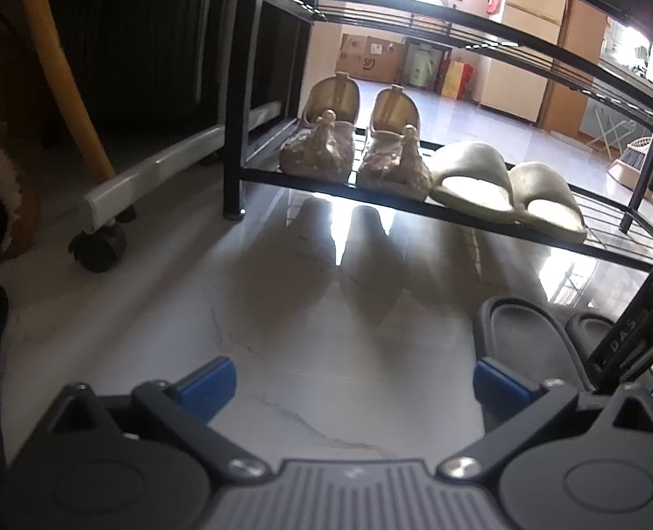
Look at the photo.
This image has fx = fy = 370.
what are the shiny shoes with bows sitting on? the black metal rack
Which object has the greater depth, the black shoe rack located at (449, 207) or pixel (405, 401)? The black shoe rack located at (449, 207)
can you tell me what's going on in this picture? a gripper with blue-tipped fingers is near a glossy pale floor, facing a low black rack that holds a shiny pair of shoes and a pale pair of slippers, with dark slippers on the floor to the right.
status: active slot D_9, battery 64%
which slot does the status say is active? D_9
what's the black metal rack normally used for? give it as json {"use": "storing shoes"}
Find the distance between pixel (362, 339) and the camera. 27.2 cm
